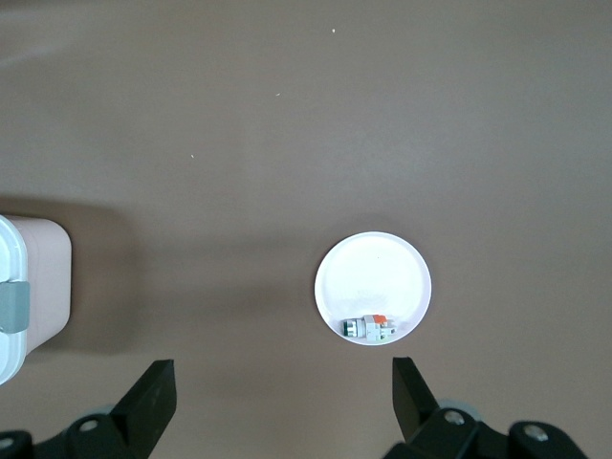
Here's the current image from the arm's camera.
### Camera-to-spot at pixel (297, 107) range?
22.8in

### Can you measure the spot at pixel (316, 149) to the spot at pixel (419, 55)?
8.4in

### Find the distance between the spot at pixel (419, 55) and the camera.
22.3in

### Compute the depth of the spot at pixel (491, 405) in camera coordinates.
24.3in

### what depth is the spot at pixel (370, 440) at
24.7in

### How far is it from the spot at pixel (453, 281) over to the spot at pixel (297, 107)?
14.7in

